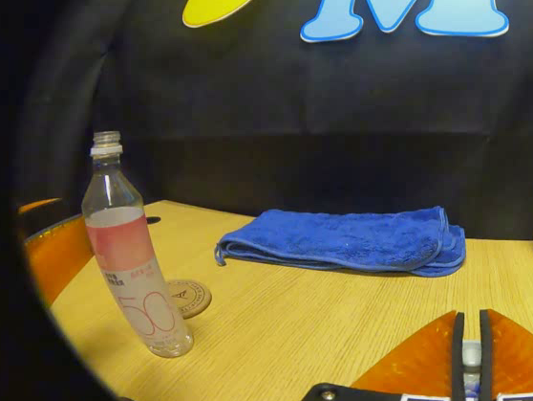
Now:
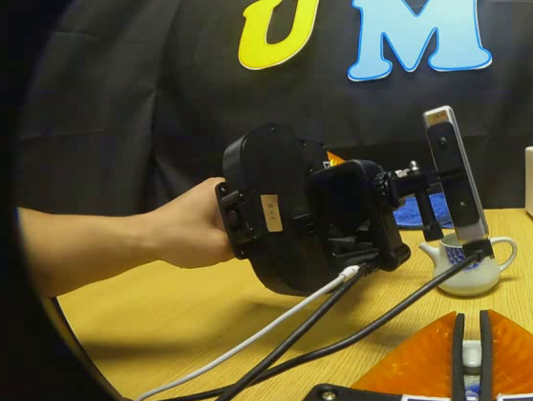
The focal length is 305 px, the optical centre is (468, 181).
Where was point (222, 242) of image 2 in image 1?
moved
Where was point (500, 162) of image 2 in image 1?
[502, 173]
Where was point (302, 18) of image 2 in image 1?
out of view
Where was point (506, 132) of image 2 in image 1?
[516, 132]
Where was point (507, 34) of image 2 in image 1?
[531, 0]
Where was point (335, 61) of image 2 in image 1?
[289, 17]
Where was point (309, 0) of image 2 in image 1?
out of view
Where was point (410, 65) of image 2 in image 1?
[388, 24]
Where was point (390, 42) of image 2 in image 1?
out of view
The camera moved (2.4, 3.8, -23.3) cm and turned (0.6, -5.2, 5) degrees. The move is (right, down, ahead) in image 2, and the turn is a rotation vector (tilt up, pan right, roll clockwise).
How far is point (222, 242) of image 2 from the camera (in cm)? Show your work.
Match in image 1: it moved, so can't triangulate
Estimated depth: about 16.0 cm
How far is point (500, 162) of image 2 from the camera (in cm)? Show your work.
Match in image 1: (502, 173)
Lens distortion: small
Without the rotation = (502, 173) rotated by (-0.6, 5.2, -5) degrees = (530, 172)
Shift in x = 530 - 500 = 30 px
Pixels from centre = 530 - 468 = 62 px
Depth = (focal length * move right - pixels from centre * move ahead) / shift = (305 * 2.4 - 62 * (-23.3)) / 30 = (732 - (-1444.6)) / 30 = 2176.6 / 30 = 72.6 cm
